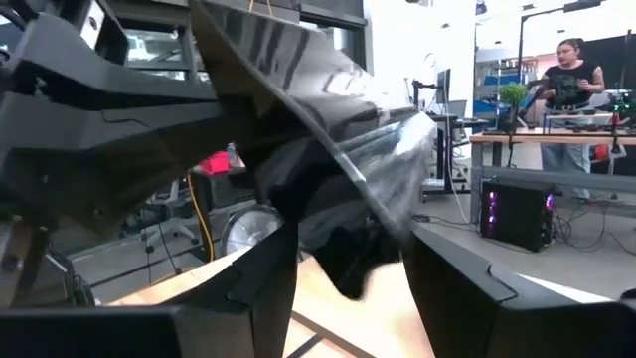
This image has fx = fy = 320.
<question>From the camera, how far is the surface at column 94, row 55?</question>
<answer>119 mm</answer>
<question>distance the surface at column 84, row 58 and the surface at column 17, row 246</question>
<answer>68 mm</answer>
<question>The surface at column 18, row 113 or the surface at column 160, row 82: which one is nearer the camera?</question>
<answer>The surface at column 18, row 113</answer>
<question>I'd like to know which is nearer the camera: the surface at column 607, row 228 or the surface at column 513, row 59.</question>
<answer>The surface at column 607, row 228</answer>
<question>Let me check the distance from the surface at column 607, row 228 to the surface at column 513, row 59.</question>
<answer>2022 mm</answer>
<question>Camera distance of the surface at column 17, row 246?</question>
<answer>104 mm</answer>
